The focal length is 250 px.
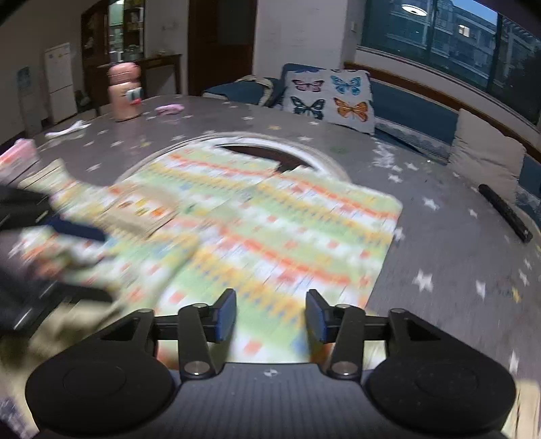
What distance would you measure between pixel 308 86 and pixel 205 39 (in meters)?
1.594

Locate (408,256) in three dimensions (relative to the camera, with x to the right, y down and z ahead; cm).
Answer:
(14.6, 2.4, 23.5)

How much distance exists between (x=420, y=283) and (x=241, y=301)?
16.9 cm

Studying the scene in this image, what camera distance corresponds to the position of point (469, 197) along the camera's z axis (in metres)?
0.360

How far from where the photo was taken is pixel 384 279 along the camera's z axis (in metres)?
0.210

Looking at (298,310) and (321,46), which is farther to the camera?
(321,46)

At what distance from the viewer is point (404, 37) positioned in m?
1.612

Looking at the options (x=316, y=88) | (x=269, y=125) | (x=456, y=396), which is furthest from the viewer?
(x=316, y=88)

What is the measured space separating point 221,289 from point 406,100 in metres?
1.808

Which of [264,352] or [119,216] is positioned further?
[119,216]

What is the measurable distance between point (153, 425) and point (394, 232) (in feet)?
0.929

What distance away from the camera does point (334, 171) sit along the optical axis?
1.169 feet

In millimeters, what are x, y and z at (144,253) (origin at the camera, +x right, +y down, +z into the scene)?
(-109, 17, 199)

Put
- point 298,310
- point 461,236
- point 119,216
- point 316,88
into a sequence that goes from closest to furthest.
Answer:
point 298,310 → point 119,216 → point 461,236 → point 316,88

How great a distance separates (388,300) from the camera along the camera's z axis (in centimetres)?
19.4

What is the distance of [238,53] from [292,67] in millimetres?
847

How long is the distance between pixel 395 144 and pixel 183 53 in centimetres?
233.7

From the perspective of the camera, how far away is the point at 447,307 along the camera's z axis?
18.7cm

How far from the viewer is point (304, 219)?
263mm

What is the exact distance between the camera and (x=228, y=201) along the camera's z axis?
0.903 feet

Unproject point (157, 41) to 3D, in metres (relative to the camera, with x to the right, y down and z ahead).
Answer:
(-1.328, -2.275, 2.109)

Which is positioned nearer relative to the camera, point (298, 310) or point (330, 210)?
point (298, 310)

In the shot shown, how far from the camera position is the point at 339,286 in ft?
0.628
